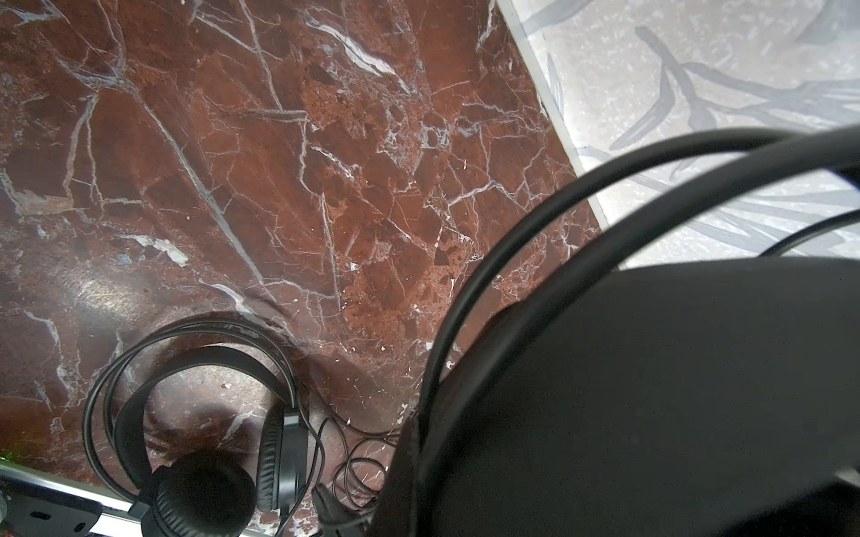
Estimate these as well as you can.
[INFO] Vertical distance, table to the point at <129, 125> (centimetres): 0.0
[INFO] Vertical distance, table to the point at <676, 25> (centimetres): 16.0
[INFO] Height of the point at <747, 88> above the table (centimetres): 20.8
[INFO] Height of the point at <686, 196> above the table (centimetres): 35.4
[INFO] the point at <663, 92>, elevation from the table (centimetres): 13.2
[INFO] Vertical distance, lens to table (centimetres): 38.2
